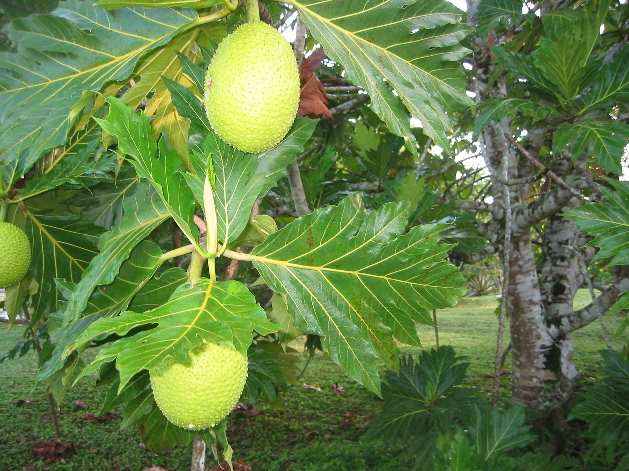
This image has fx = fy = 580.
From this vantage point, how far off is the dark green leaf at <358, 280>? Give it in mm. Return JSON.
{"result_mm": 820}

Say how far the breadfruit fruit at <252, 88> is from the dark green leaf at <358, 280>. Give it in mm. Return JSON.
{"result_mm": 300}

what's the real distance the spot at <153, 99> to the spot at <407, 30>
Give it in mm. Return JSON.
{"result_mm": 391}

